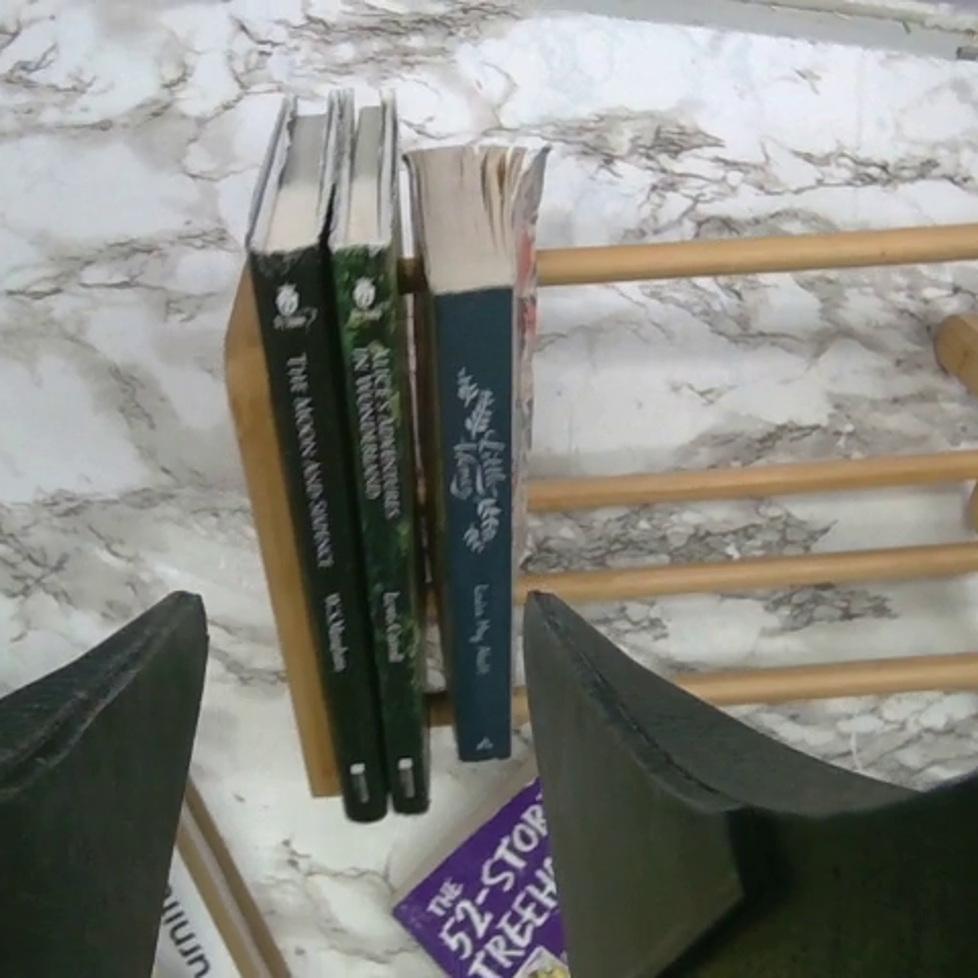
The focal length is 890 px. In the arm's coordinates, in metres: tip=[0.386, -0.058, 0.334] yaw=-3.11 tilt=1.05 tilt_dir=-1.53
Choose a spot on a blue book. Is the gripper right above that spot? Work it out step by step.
Blue book: at (471, 182)
Going straight down, the gripper lands at: (378, 632)
Gap right in the image ~ 0.030 m
Gap up in the image ~ 0.145 m
Image right, in the arm's axes = (cos(yaw), sin(yaw)) = (cos(-3.11), sin(-3.11)) = (-1.000, -0.032)
Image up, in the arm's axes = (-sin(yaw), cos(yaw)) = (0.032, -1.000)
Move = gap right * image right + gap up * image up = 0.030 * (-1.000, -0.032) + 0.145 * (0.032, -1.000) = (-0.025, -0.146) m
New position = tip + move = (0.386, -0.058) + (-0.025, -0.146) = (0.361, -0.204) m
Length of the move = sqrt((-0.025)**2 + (-0.146)**2) = 0.148 m
Lined up (within 0.02 m)? 0.148 >= 0.02, so no
